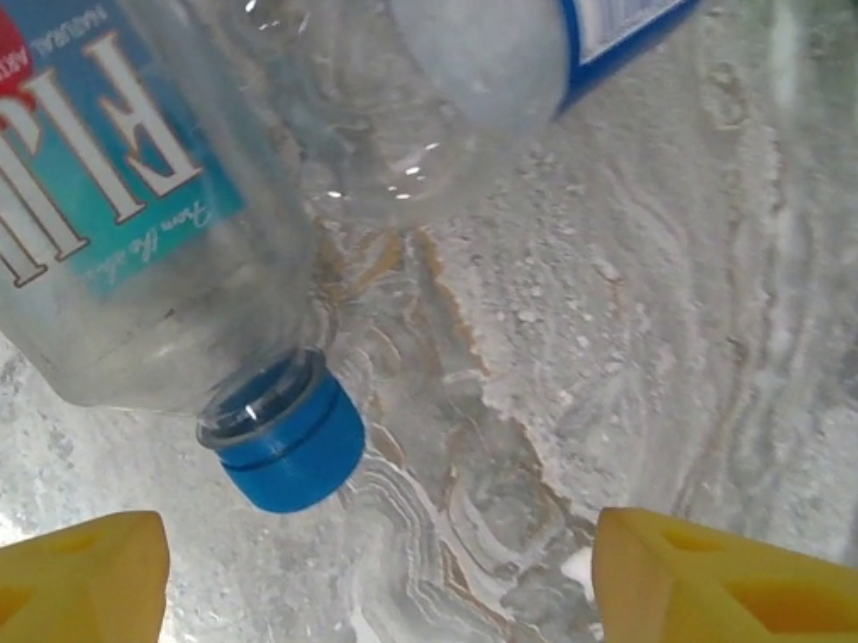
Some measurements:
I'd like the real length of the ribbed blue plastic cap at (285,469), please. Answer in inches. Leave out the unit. 1.1
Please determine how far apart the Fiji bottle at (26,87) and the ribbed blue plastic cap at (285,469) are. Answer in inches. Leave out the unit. 3.2
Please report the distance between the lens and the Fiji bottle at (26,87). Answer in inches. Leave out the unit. 3.7
